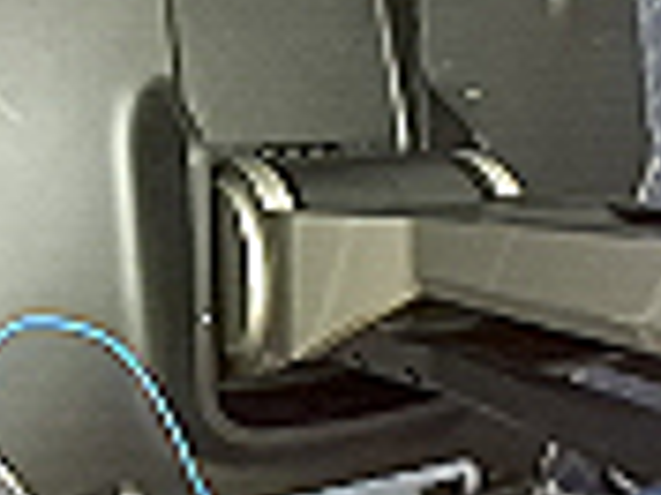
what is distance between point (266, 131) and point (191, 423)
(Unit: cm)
approximately 20.4 cm
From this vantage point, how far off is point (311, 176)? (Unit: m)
approximately 0.370 m
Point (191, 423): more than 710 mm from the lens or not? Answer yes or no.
no
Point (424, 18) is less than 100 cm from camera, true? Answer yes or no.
yes
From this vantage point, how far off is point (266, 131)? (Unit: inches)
approximately 18.4 in
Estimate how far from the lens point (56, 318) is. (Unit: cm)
approximately 35.8 cm
